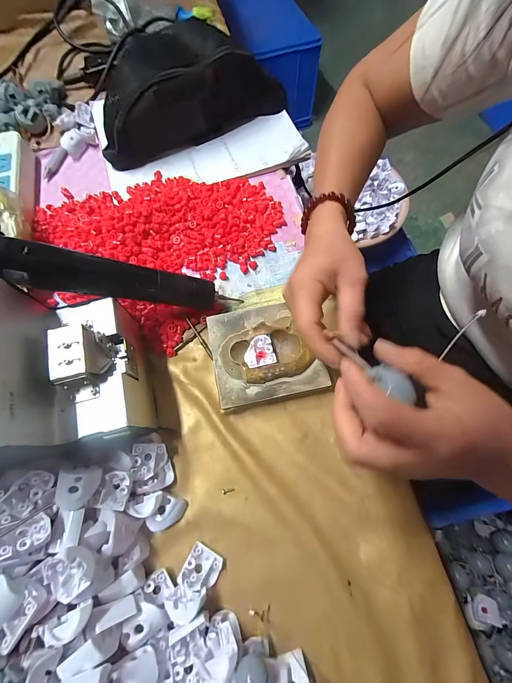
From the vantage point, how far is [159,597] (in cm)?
25.3

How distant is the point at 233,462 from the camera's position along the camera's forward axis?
0.953 ft

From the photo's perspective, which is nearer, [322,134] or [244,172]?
[322,134]

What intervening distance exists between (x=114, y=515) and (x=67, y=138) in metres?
0.540

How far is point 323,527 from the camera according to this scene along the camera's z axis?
0.272m

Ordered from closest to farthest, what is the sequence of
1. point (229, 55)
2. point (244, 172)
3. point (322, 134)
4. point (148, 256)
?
point (322, 134)
point (148, 256)
point (229, 55)
point (244, 172)

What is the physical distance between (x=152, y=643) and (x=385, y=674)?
193 mm

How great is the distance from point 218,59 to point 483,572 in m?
0.877

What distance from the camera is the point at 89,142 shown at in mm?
463

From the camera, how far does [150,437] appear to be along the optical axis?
27.9 cm

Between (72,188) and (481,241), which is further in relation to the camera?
(72,188)

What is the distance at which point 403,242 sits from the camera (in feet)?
2.838

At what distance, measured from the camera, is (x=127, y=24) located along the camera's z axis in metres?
0.542

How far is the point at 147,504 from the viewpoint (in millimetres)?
259

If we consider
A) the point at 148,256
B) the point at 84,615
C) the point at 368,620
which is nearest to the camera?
the point at 84,615

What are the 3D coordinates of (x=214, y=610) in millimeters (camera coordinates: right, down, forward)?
(-36, 235, 248)

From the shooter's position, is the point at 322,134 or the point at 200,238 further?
the point at 200,238

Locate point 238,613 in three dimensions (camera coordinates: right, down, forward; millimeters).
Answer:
(-15, 240, 250)

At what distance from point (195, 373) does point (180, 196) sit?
0.243 meters

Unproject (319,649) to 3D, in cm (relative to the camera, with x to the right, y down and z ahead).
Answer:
(5.5, 26.7, 24.5)

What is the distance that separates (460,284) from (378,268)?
0.629 metres

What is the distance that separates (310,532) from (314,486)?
42 mm

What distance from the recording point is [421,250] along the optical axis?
1420 mm
